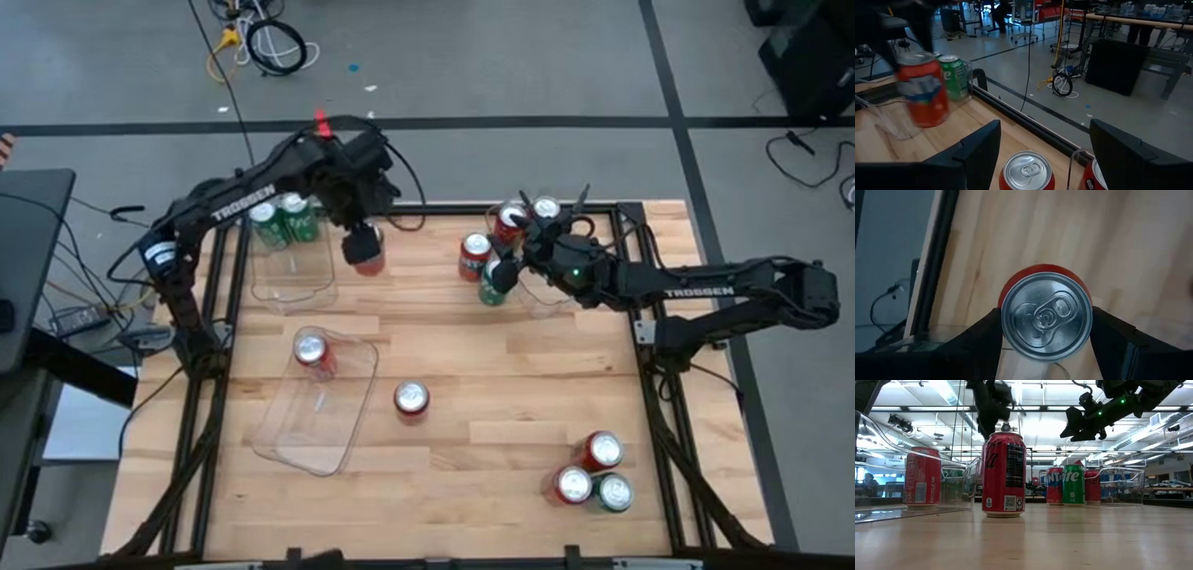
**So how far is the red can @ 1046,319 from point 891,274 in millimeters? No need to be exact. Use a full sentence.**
Point 891,274 lies at a distance from the red can @ 1046,319 of about 1442 mm.

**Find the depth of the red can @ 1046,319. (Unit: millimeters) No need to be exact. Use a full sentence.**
The distance from the camera to the red can @ 1046,319 is 97 mm.

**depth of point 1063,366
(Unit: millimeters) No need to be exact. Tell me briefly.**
Point 1063,366 has a depth from the camera of 318 mm.

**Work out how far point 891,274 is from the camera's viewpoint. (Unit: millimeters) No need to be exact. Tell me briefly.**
The distance between the lens and point 891,274 is 1182 mm.

